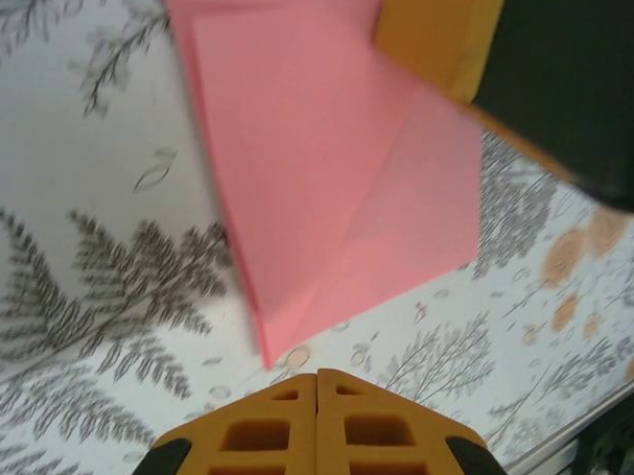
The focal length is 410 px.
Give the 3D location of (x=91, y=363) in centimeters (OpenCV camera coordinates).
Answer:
(-5.7, 3.2, 10.2)

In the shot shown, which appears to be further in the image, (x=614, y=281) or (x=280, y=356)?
(x=614, y=281)

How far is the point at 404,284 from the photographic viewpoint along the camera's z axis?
150mm

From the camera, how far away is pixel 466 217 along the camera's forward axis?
0.156 m

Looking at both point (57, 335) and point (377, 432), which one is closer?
point (377, 432)

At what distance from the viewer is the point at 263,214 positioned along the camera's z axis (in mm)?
111

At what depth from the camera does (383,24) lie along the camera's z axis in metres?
0.108

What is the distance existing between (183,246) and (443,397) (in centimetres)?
14.2

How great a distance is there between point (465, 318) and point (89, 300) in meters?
0.144

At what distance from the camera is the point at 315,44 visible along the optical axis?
0.104 meters

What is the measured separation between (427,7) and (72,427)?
0.136m

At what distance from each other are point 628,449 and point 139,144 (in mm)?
397

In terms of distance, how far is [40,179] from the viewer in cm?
8.5

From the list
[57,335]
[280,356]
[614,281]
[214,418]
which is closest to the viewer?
[214,418]

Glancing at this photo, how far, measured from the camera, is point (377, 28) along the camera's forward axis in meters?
0.110

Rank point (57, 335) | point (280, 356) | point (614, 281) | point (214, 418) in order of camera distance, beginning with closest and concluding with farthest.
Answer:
point (214, 418)
point (57, 335)
point (280, 356)
point (614, 281)

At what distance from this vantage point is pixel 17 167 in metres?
0.082

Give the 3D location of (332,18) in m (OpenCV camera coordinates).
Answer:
(0.004, -0.056, 0.104)

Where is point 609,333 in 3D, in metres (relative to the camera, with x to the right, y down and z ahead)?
(0.185, 0.061, 0.261)

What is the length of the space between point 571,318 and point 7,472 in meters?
0.253

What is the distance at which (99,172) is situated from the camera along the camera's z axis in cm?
9.0

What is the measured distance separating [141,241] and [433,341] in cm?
12.4

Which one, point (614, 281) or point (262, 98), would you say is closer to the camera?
point (262, 98)
